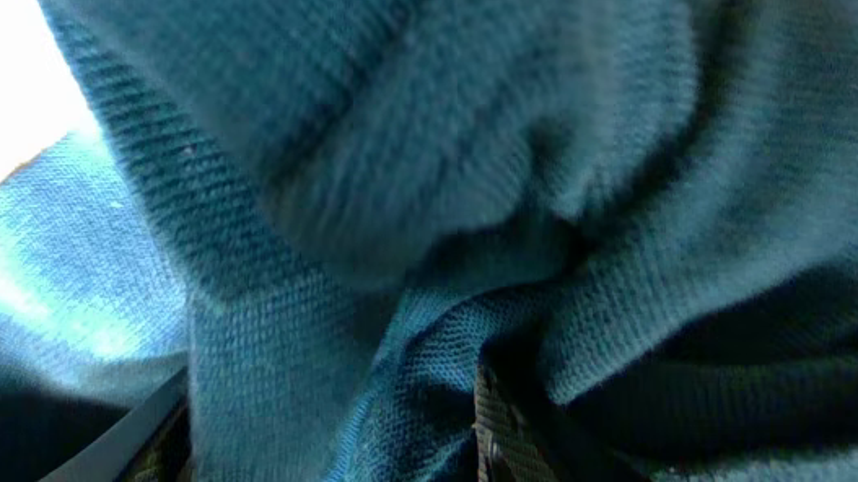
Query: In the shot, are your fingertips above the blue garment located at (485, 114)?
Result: no
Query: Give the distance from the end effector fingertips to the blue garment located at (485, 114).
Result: about 5.2 centimetres
